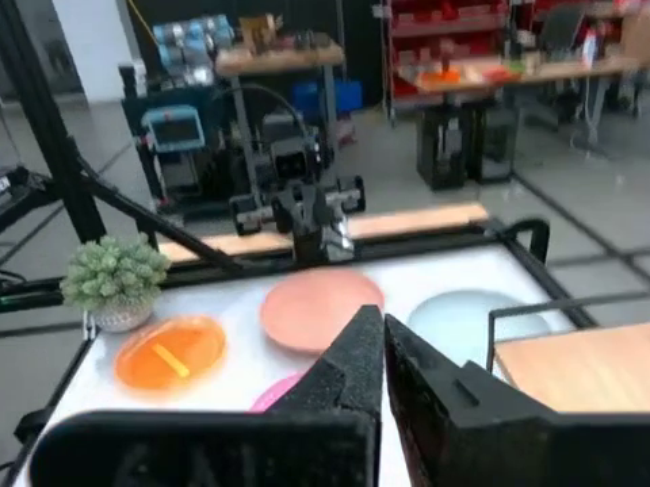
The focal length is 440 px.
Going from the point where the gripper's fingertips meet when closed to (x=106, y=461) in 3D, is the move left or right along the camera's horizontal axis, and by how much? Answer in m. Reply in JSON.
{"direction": "left", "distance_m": 0.032}

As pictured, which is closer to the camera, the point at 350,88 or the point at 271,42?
the point at 271,42

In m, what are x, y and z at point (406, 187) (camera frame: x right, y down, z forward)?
(0.608, -0.416, 3.267)

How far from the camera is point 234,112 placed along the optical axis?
288.5cm

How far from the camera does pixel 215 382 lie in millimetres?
589

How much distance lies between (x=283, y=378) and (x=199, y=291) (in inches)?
10.85

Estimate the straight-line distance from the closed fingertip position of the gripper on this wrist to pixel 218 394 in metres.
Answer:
0.515

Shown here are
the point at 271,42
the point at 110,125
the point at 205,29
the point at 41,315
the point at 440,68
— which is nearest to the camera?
the point at 41,315

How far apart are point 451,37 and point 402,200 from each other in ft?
6.475

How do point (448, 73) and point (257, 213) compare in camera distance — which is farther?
point (448, 73)

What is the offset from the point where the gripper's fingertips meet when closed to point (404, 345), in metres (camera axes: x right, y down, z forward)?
(0.002, 0.000, -0.025)

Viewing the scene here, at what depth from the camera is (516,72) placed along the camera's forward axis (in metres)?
2.924

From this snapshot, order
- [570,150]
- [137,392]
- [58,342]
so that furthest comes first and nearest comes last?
[570,150] → [58,342] → [137,392]

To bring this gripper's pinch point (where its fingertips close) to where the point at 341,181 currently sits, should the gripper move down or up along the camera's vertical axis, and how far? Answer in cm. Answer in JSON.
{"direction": "up", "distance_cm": 10.3}

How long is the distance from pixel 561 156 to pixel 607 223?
1149 mm

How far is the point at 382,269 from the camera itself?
2.570 ft

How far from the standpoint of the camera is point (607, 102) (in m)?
4.132

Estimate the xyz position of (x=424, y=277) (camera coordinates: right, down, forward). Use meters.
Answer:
(0.170, 0.059, 0.749)

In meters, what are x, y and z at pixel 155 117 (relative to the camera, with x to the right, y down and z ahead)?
(-0.980, -0.731, 2.564)

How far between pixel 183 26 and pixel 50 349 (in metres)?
1.842

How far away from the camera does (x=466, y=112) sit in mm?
2993

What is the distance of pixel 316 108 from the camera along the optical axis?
11.980ft

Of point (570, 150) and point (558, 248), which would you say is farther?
point (570, 150)

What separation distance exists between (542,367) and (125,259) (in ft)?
1.854

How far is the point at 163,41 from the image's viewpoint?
2.544 metres

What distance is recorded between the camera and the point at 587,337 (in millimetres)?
388

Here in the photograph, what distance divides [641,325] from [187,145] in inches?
102.84
